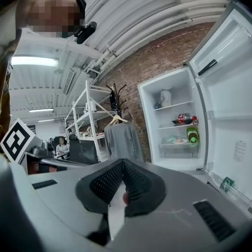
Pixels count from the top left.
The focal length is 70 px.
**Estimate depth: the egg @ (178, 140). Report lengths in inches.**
It's 25.9 in away.

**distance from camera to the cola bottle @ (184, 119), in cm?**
The camera is 58.9 cm from the cola bottle @ (184, 119).

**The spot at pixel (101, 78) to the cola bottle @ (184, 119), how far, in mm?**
Around 2235 mm.

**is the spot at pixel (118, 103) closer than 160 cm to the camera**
yes

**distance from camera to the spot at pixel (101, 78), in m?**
Depth: 1.881 m.

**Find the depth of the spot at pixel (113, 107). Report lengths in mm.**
1065 mm.

